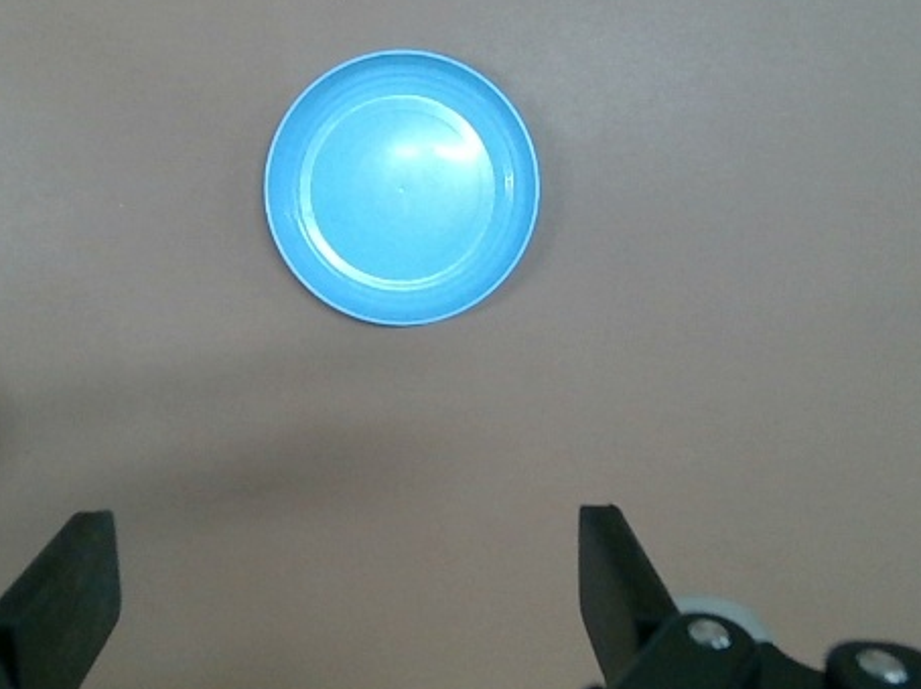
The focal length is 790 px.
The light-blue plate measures 19.7 centimeters across.
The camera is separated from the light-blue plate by 57.9 centimeters.
